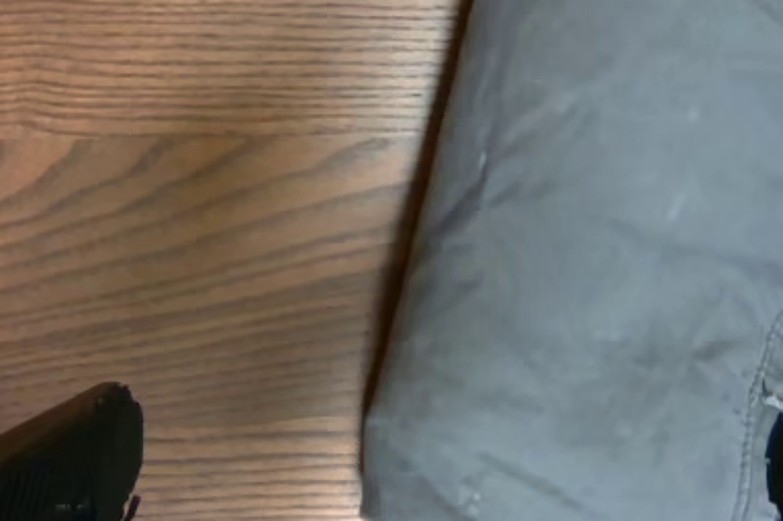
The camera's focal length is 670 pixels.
<question>How far should you strafe to line up with the grey cloth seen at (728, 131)? Round it.</question>
<answer>For the grey cloth: 0.11 metres right.</answer>
<question>how far ahead of the gripper tips is the grey cloth along its axis
Round it.</question>
<answer>0.18 metres.</answer>
